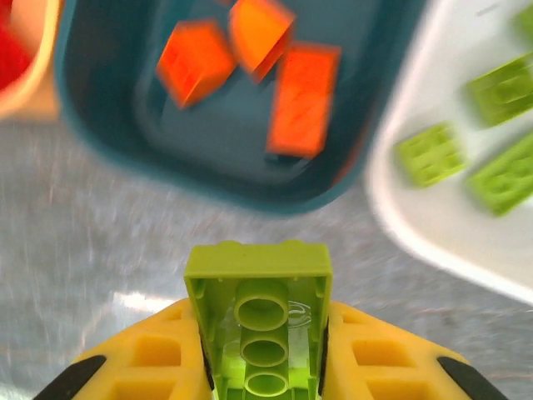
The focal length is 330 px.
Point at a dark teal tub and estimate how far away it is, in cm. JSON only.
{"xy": [206, 147], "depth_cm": 22.3}
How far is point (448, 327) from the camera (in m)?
0.228
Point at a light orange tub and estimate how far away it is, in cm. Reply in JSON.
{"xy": [28, 99], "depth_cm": 16.6}
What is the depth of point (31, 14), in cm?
22.1
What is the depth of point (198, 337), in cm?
7.0
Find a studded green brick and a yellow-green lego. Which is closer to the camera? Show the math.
Studded green brick: at (430, 157), depth ≈ 19.8 cm
Yellow-green lego: at (260, 296), depth ≈ 7.0 cm
Comparison: 7.0 < 19.8
Answer: yellow-green lego
